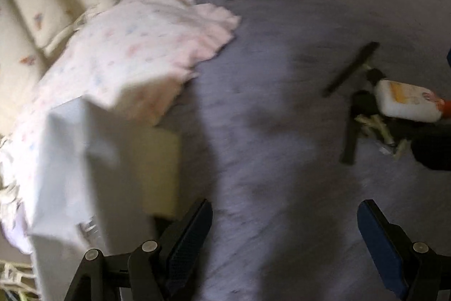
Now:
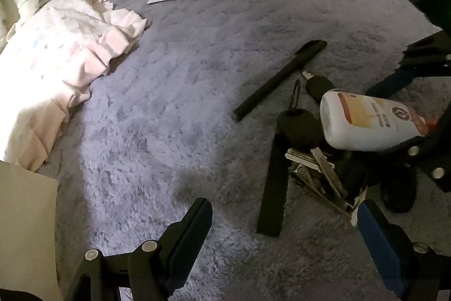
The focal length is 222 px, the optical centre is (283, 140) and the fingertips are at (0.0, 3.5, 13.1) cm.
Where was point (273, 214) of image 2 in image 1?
[350, 152]
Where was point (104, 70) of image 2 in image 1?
[213, 55]
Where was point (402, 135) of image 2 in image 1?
[427, 110]
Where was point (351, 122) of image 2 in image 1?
[395, 100]
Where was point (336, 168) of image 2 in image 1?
[387, 127]
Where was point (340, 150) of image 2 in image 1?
[389, 117]
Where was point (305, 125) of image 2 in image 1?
[368, 100]
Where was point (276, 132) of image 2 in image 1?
[351, 104]
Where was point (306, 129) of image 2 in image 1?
[368, 103]
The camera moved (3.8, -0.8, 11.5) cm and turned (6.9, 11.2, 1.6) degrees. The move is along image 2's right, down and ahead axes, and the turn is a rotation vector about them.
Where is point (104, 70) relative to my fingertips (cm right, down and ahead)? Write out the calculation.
Same point in image 1: (213, 55)
Lens distortion: too large to triangulate
Depth by eye ≈ 19.1 cm
Right of the camera ≈ -21.4 cm
Down from the camera ≈ -8.4 cm
From the fingertips = (right, down, depth) - fingertips = (-21.4, -8.4, 19.1) - (0.0, 3.5, 13.1) = (-21.4, -11.9, 6.0) cm
Between the fingers? no
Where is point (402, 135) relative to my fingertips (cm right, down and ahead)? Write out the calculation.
Same point in image 1: (427, 110)
Lens distortion: too large to triangulate
Depth by eye ≈ 16.2 cm
Right of the camera ≈ 9.6 cm
Down from the camera ≈ -0.5 cm
From the fingertips = (right, down, depth) - fingertips = (9.6, -0.5, 16.2) - (0.0, 3.5, 13.1) = (9.6, -4.0, 3.1) cm
Between the fingers? no
